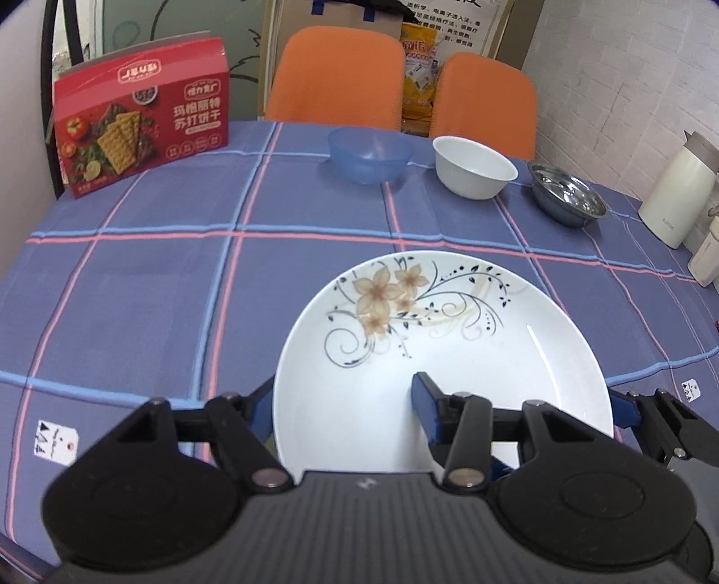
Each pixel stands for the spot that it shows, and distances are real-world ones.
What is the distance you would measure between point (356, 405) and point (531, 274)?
0.259 m

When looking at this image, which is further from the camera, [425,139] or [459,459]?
[425,139]

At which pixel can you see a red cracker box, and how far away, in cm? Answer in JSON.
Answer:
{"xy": [142, 112], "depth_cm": 28.1}

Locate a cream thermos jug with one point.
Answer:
[678, 198]

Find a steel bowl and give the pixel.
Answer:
(567, 194)

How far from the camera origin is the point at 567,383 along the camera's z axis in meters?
0.166

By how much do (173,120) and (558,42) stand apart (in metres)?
1.367

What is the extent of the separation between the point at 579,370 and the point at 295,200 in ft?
0.983

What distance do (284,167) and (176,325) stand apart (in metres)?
0.244

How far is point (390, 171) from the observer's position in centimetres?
36.4

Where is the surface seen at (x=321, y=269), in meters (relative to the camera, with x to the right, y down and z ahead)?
(-0.041, -0.024, 0.274)

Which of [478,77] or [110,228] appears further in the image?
[478,77]

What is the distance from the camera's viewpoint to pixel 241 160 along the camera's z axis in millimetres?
375

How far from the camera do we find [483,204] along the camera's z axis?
402mm

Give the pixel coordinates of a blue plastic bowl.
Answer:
[370, 154]

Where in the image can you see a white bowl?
(474, 167)

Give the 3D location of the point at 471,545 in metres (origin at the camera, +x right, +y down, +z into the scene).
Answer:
(0.017, 0.041, 0.042)

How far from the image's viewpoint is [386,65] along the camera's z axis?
0.753m

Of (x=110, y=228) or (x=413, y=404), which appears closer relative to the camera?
(x=413, y=404)

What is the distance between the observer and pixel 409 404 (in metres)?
0.164

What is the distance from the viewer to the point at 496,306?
19.2 centimetres

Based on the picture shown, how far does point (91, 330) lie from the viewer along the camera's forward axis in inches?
7.50
